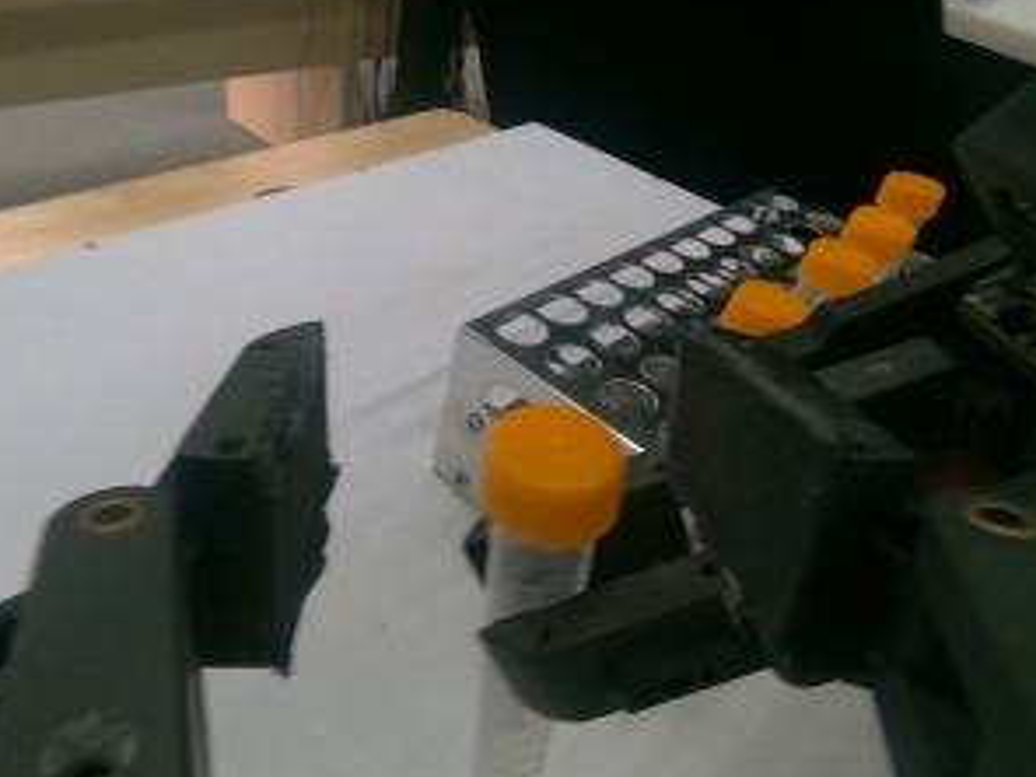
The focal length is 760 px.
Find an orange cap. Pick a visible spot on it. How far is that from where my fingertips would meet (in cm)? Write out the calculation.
Where the fingertips would meet: pixel (490, 384), depth ≈ 11.2 cm
Orange cap: pixel (554, 456), depth ≈ 11.1 cm
Ahead = object depth − fingertip depth = 11.1 − 11.2 = -0.1 cm
Right of the fingertips ≈ 0.9 cm
Down from the fingertips ≈ 1.0 cm
Total distance = √(ahead² + right² + down²) = √((-0.1)² + 0.9² + 1.0²) = 1.3 cm
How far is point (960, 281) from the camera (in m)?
0.139
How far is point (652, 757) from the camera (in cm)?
23.2
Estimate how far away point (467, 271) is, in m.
0.449
